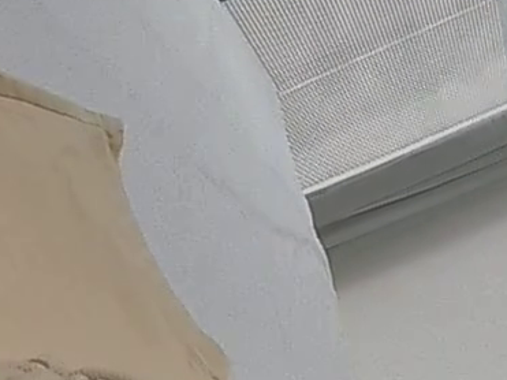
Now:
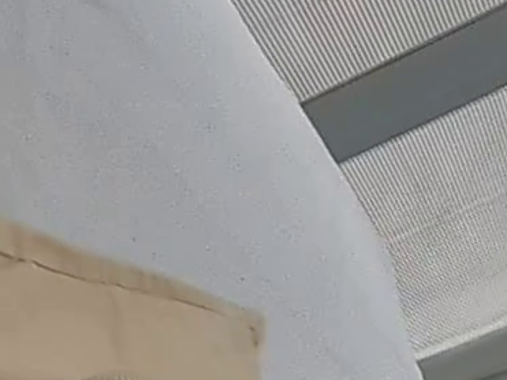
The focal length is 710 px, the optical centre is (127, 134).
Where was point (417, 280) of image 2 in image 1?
[306, 120]
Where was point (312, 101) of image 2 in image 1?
out of view
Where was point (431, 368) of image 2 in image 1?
[318, 201]
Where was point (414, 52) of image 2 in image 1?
out of view
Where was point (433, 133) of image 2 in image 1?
out of view
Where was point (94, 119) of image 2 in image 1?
out of view
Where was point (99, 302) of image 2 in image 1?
out of view
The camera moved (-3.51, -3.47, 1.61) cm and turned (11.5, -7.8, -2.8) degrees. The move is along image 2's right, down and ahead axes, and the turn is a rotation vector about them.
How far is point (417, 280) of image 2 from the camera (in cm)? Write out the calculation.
Match in image 1: (306, 120)
Lens distortion: too large to triangulate
Depth ≈ 184.9 cm
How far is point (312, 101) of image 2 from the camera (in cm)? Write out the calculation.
Match in image 1: out of view, so can't triangulate
Depth ≈ 159.7 cm
